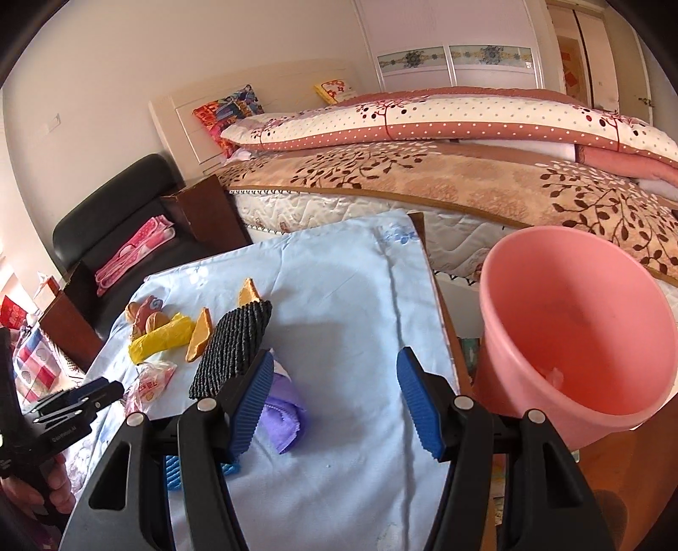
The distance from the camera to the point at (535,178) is 329 millimetres.
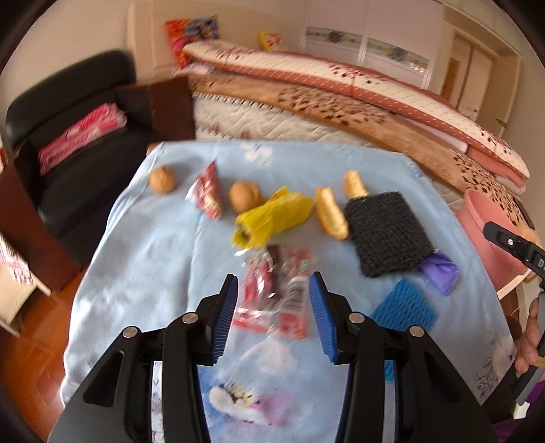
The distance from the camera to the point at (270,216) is 172 millimetres.
